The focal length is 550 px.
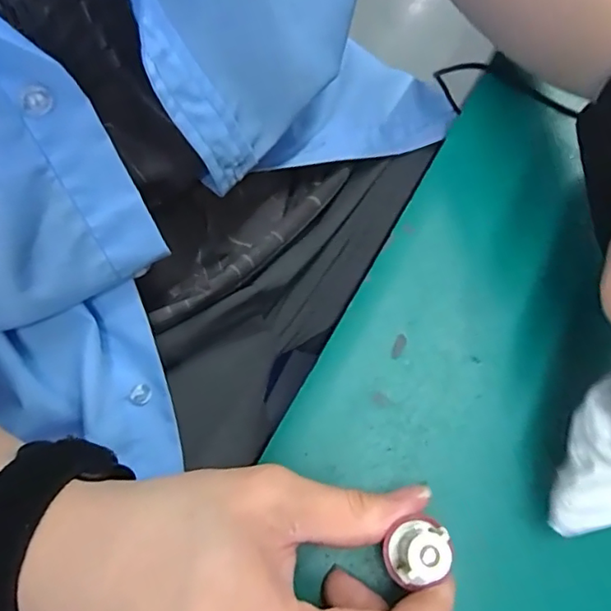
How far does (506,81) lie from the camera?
291mm

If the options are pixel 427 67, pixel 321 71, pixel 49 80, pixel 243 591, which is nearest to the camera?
pixel 243 591

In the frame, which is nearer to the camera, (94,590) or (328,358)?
(94,590)

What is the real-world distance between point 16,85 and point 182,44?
0.212ft

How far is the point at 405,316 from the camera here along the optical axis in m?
0.244

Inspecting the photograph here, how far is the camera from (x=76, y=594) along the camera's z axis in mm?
168

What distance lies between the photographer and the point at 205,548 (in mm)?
167

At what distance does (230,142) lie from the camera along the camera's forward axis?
0.267m

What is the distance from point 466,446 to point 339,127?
237 millimetres

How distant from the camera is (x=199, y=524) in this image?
174mm

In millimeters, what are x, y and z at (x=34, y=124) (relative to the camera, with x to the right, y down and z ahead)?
(-103, -69, 213)

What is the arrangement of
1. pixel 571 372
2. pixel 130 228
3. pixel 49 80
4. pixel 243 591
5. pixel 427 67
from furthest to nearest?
1. pixel 427 67
2. pixel 130 228
3. pixel 571 372
4. pixel 49 80
5. pixel 243 591

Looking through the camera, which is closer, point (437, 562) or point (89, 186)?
point (437, 562)

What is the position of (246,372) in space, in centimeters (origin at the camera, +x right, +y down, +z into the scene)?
(-4.0, 4.5, 38.6)

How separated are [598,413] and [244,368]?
25.2 centimetres

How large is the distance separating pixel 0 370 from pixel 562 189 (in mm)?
299

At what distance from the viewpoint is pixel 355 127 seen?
1.236 ft

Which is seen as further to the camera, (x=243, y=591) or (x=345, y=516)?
(x=345, y=516)

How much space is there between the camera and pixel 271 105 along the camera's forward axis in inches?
10.67

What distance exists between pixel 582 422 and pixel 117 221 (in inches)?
8.22

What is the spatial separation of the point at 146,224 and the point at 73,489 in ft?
0.408

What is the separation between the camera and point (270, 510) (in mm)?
184

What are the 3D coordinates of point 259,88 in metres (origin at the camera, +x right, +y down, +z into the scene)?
(-0.021, -0.103, 0.258)
